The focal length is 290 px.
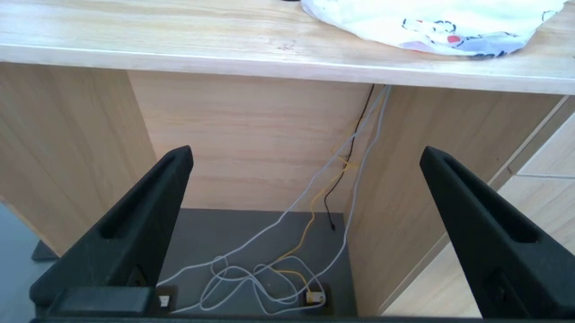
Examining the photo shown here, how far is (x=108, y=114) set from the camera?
0.760m

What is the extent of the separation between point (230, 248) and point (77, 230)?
0.596 metres

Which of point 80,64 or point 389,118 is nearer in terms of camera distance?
point 80,64

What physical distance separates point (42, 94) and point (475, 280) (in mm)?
706

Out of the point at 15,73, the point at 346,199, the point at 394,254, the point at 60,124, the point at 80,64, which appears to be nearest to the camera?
the point at 80,64

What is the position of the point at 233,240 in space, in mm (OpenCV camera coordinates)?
(-214, 296, 1190)

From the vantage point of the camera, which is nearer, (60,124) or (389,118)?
(60,124)

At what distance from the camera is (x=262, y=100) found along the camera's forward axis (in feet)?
2.963

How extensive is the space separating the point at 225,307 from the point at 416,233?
711mm

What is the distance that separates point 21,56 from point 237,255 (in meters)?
0.983

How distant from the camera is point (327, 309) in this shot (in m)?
1.052

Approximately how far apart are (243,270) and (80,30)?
0.966 m

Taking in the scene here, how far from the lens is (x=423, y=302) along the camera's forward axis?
2.567ft

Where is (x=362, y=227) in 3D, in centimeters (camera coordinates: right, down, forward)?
(26.0, 21.0, 103.0)

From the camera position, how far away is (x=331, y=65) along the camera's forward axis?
285mm

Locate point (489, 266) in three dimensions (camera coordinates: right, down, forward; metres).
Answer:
(0.061, 0.030, 0.090)

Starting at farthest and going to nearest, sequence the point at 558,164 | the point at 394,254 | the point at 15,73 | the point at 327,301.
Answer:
the point at 327,301 > the point at 394,254 > the point at 15,73 > the point at 558,164

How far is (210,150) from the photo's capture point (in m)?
1.044

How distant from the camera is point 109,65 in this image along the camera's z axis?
0.282 meters

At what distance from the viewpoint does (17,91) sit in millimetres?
501

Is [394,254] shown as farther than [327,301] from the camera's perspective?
No

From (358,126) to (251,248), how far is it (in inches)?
24.34

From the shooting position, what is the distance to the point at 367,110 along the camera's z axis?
0.904 metres
